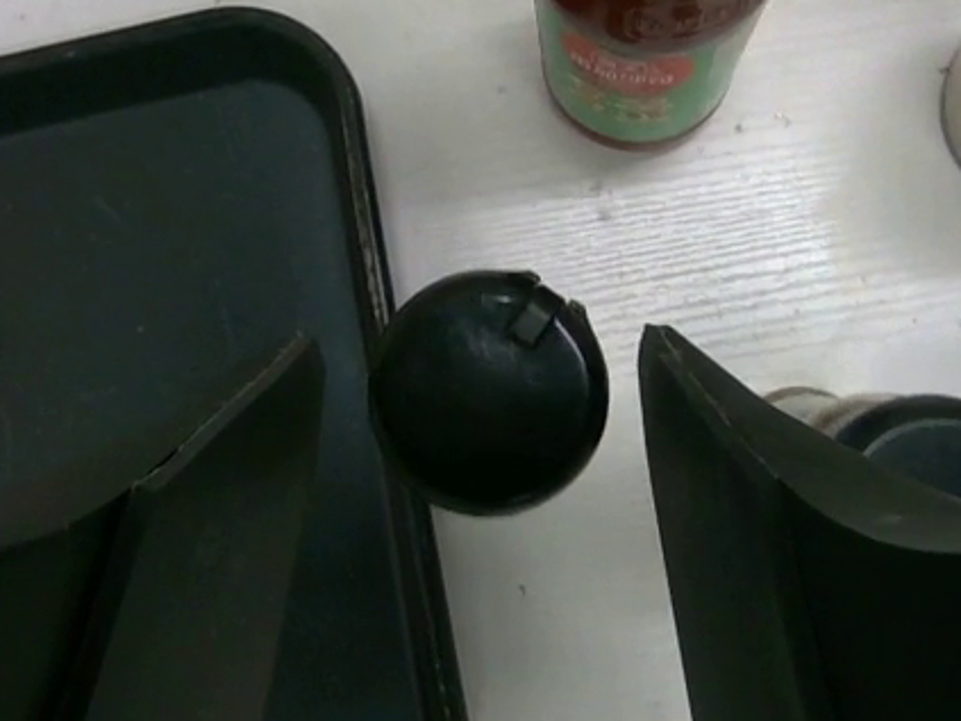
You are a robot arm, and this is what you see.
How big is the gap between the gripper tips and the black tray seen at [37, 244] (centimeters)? 18.4 centimeters
